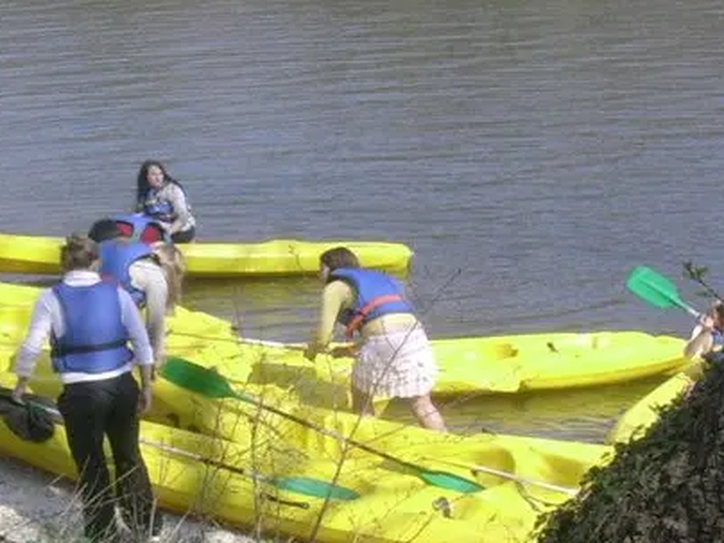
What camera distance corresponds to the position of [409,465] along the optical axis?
393 inches

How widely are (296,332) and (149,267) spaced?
14.8ft

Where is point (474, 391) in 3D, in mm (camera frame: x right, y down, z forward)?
(665, 720, 12721)

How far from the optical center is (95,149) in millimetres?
21252

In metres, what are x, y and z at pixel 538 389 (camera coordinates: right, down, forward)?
(1.10, 0.74, 13.31)

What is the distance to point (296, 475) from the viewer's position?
9.67 m

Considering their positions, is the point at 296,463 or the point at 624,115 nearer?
the point at 296,463

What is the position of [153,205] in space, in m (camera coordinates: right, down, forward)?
(-1.56, -0.50, 15.69)

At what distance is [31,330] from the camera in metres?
9.15

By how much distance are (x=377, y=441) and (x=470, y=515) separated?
32.5 inches

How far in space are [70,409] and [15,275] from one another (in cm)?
782

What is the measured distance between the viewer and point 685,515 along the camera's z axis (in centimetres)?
626

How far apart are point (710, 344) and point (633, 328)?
3327 mm

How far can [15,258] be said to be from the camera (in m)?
16.6

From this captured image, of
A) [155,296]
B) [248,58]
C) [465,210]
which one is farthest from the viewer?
[248,58]

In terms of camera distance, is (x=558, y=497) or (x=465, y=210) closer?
(x=558, y=497)

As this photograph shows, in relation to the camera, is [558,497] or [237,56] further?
[237,56]

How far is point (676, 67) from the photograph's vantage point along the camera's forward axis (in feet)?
79.5

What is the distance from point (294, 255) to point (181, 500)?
6419mm

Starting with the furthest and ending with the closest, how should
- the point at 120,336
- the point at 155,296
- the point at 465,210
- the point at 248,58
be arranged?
1. the point at 248,58
2. the point at 465,210
3. the point at 155,296
4. the point at 120,336

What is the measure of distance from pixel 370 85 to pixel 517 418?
434 inches

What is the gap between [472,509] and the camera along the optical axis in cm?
977

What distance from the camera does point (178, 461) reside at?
10.3m
